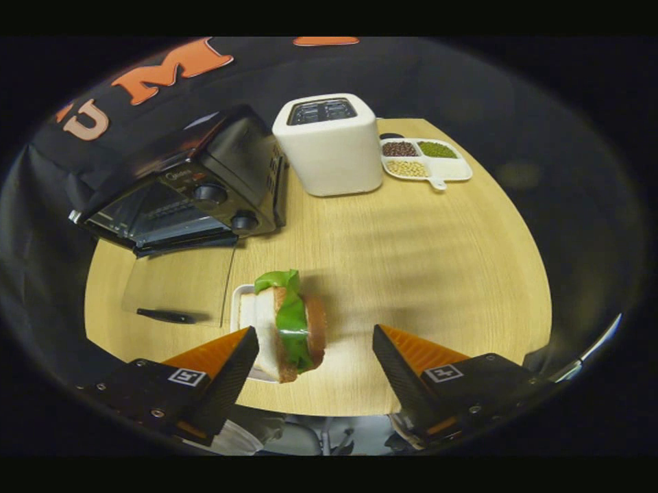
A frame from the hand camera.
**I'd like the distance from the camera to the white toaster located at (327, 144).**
24.3 centimetres

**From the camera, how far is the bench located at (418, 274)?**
26.7 centimetres

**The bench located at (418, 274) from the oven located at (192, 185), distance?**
28.2 centimetres

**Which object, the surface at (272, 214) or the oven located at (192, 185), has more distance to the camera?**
the surface at (272, 214)

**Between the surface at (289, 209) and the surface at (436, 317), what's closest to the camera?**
the surface at (436, 317)

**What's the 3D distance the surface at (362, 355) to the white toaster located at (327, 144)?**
29.1 centimetres

